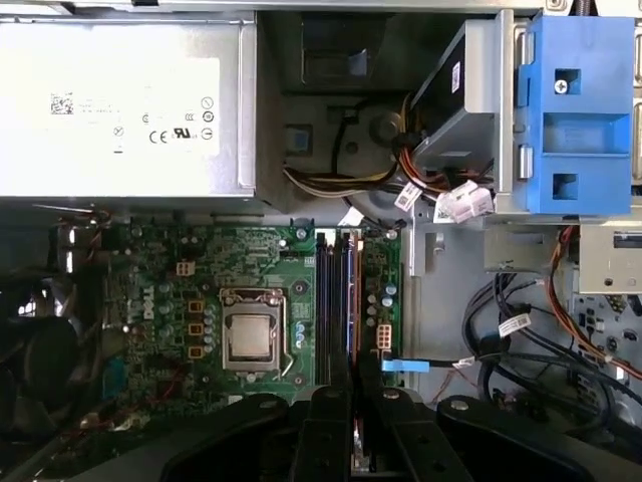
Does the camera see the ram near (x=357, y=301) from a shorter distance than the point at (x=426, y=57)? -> no
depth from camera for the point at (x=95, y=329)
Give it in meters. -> about 0.265m
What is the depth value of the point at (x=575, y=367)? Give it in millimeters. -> about 299mm
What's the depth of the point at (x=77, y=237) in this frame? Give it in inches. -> about 11.3in
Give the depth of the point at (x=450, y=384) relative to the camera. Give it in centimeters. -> about 33.6cm
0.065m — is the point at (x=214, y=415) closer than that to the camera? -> no
